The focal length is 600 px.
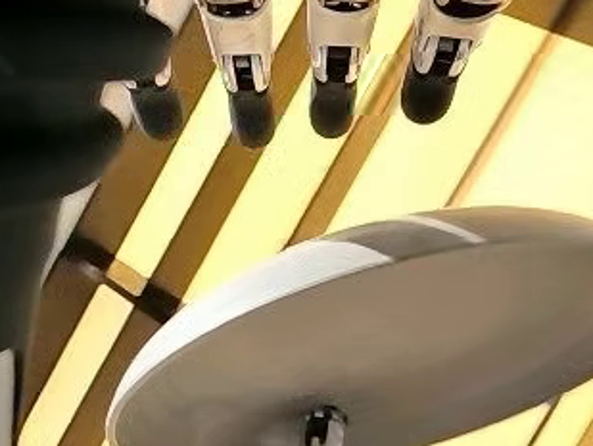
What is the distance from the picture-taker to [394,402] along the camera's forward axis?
11.93 inches

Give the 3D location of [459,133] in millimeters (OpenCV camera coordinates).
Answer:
(241, -129, 944)

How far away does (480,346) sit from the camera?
28.1 centimetres

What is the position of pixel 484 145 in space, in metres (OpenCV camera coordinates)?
(0.275, -0.110, 0.934)

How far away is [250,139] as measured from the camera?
20.0cm

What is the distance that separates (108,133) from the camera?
2.69 inches

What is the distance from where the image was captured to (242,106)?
7.44 inches

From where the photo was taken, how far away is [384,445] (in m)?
0.326

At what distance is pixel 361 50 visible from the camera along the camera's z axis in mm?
170

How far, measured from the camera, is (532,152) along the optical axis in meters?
0.913

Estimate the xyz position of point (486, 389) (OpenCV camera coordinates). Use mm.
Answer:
(96, 84, 306)

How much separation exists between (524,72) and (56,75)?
3.131ft

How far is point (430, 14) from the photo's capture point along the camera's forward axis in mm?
145
